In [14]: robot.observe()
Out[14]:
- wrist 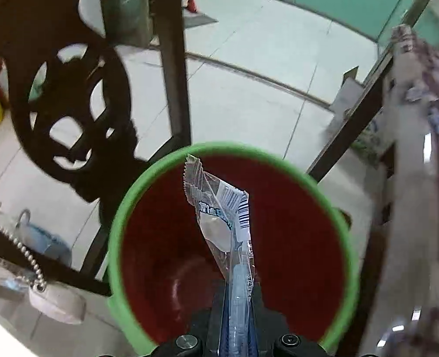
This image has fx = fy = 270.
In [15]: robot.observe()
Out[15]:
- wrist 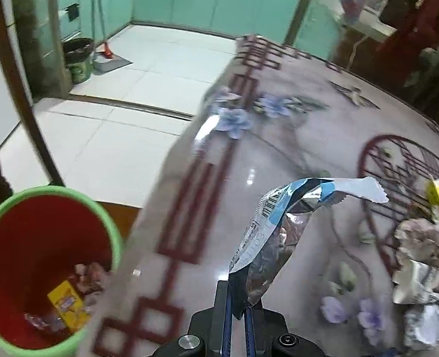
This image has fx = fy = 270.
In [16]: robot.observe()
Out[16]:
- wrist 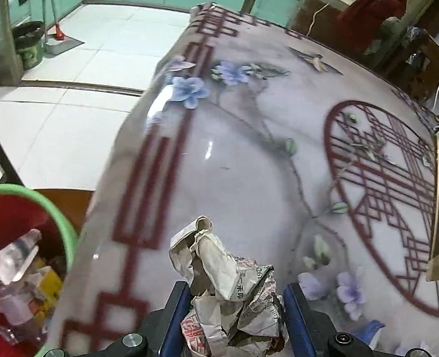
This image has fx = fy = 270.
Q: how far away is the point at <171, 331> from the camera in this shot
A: It's about 3 inches away.
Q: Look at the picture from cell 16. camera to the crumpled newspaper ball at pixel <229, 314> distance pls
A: Somewhere near 3 inches.
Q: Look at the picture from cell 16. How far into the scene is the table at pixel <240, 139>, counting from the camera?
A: About 12 inches from the camera.
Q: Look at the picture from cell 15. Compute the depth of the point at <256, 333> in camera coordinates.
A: Looks like 3 inches.
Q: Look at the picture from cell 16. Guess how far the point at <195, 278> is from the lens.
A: Estimated at 4 inches.
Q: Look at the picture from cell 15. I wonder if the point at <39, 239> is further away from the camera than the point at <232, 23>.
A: no
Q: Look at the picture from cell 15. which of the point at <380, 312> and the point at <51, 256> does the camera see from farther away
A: The point at <51, 256> is farther.
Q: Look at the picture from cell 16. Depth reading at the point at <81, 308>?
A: Approximately 7 inches.
